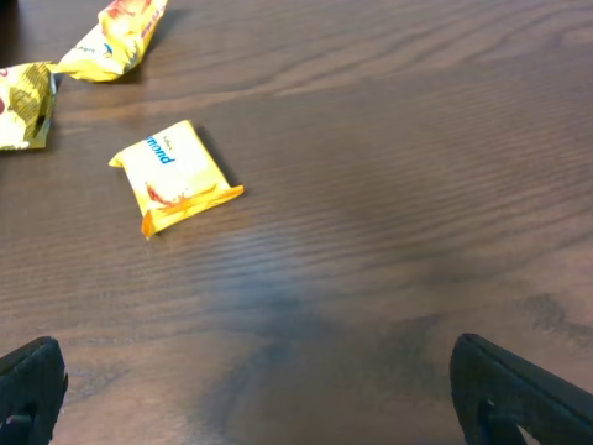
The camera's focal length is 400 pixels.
Is 200 mm more than the distance from the fingertips to the yellow Le-mond packet at <178, 183>? (yes/no)
yes
I need to line up with the yellow snack at <9, 124>. How far sideways?
Close to 159 mm to the left.
How much farther forward along the approach axis is the yellow snack at <9, 124> than the fingertips?
190 mm along the approach axis.
Give the up/down error between the gripper's forward axis and the yellow snack at <9, 124>, measured in the wrist camera view.
Jog 21 mm up.
